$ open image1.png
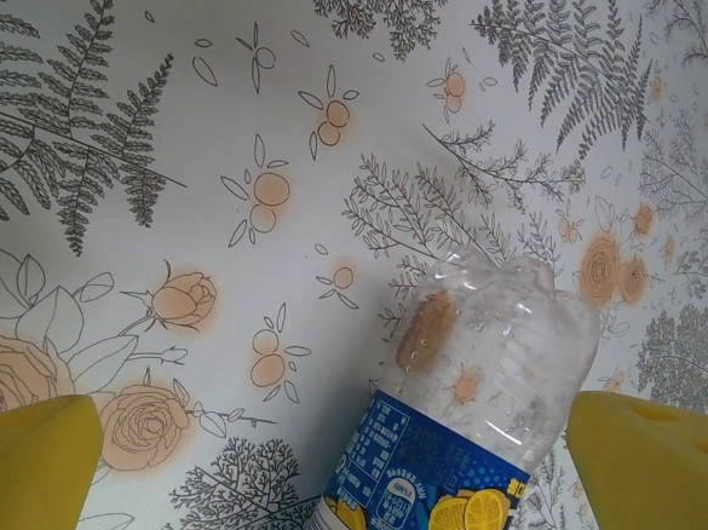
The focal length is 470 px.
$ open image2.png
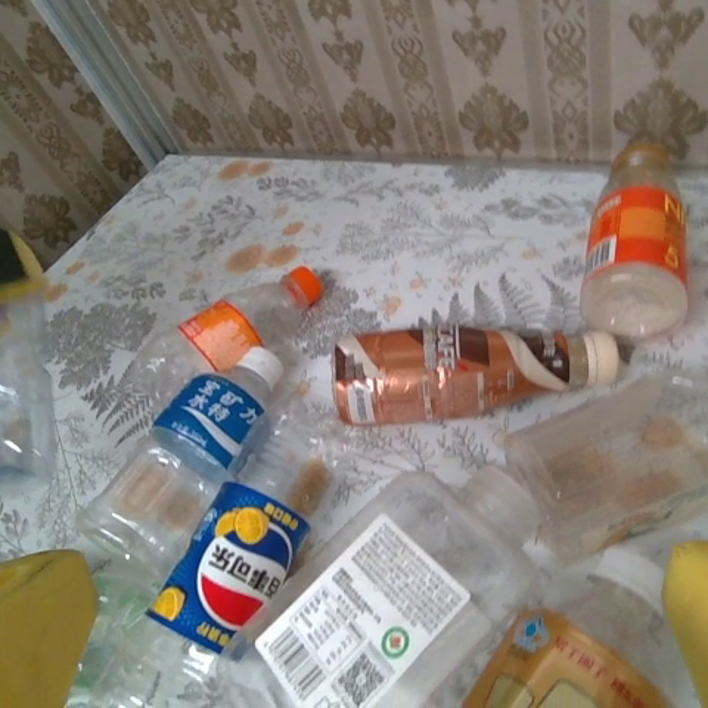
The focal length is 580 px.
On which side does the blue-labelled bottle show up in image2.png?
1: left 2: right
1

